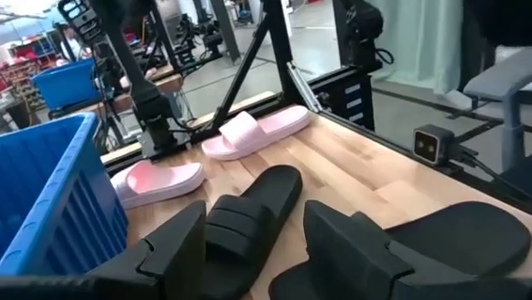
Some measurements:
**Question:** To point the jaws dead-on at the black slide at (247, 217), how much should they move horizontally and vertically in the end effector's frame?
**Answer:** right by 0.6cm and down by 13.9cm

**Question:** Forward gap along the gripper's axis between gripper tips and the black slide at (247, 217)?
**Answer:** 24.1cm

